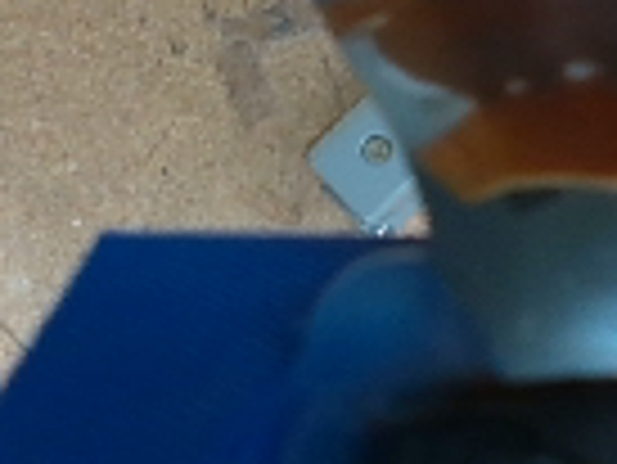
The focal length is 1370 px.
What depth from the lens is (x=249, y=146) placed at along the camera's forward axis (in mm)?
379

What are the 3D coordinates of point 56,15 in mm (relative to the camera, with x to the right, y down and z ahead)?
(-68, -59, 383)

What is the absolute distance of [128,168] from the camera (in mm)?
379

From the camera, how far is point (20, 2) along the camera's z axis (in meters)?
0.38

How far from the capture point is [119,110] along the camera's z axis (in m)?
0.38

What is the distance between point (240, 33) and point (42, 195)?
0.07 meters

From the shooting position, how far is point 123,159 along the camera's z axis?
380mm

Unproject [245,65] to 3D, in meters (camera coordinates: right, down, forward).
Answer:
(-0.017, -0.046, 0.380)

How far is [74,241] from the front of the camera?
0.38 metres

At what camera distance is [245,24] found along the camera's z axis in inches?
14.99

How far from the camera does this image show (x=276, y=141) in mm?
378

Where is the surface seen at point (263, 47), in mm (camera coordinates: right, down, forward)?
(-13, -51, 380)

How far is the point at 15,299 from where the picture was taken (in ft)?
1.24
